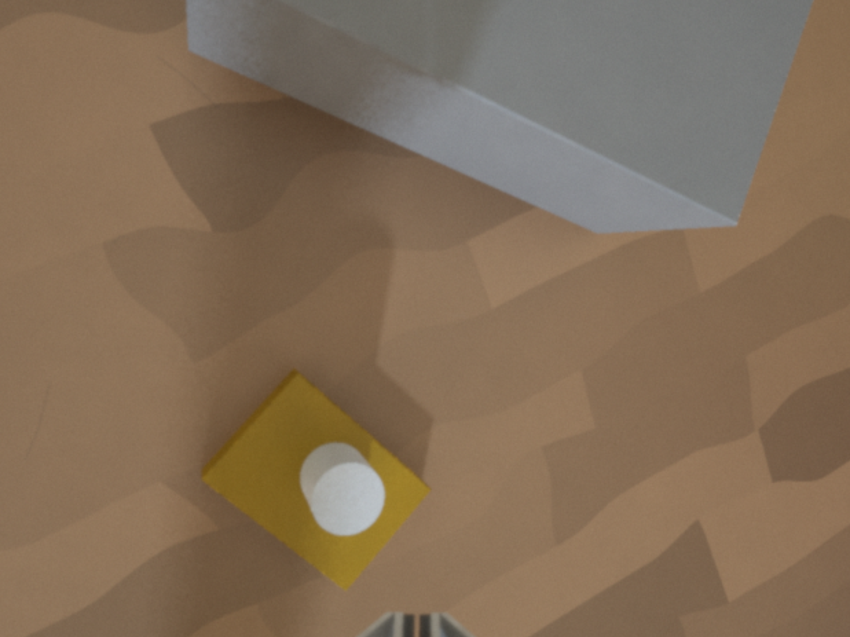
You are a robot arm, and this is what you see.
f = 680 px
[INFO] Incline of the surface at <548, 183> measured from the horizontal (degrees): 90
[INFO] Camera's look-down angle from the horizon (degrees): 71
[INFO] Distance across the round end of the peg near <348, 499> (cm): 2.5
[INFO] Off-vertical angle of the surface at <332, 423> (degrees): 90
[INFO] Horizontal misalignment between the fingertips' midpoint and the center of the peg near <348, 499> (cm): 0.8
